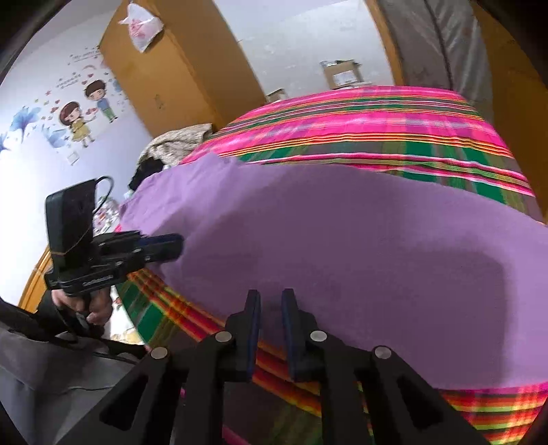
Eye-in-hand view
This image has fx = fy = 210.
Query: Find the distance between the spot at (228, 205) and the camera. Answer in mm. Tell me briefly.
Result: Approximately 233 mm.
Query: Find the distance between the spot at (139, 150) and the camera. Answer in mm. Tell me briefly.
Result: Approximately 1382 mm.
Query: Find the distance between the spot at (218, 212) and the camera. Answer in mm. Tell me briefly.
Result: Approximately 232 mm.
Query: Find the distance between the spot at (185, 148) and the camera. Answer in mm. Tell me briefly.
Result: Approximately 979 mm.
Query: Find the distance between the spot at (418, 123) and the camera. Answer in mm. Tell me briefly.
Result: Approximately 228 mm.
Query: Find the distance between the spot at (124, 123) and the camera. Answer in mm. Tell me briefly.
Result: Approximately 1205 mm.
